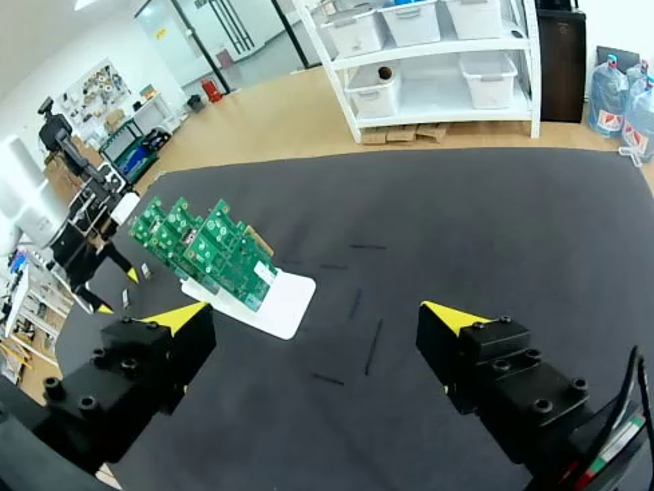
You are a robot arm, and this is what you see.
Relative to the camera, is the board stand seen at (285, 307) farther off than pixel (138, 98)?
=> No
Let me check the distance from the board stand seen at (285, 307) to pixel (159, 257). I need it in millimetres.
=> Approximately 185 millimetres
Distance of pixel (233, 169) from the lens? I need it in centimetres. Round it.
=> Approximately 59 centimetres
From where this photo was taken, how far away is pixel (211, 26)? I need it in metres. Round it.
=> Approximately 2.86 metres
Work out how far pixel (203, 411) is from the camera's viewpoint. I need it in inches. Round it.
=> Approximately 11 inches
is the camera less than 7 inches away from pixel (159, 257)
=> No
